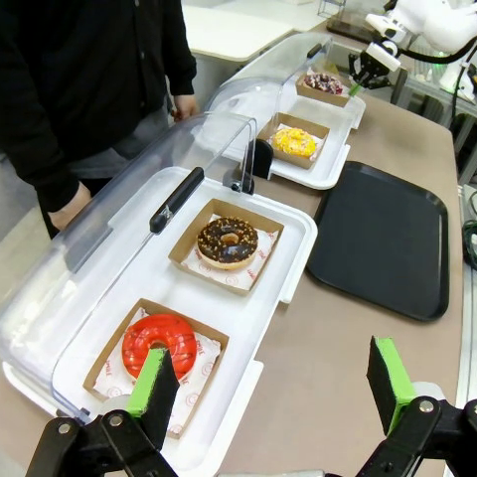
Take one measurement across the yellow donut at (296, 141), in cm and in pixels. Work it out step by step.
Real size ≈ 9.0 cm
Edges: (273, 137), (315, 145)
Size in pixels = sqrt((315 - 273)^2 + (145 - 137)^2) = 43 px
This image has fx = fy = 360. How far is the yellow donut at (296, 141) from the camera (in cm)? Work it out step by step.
Depth = focal length * real size / size in pixels = 360 * 9.0 / 43 = 75.3 cm
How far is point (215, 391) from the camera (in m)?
0.416
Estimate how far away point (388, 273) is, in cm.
57.3
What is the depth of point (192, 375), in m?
0.424
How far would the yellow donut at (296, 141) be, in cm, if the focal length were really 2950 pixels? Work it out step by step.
Depth = focal length * real size / size in pixels = 2950 * 9.0 / 43 = 617.4 cm
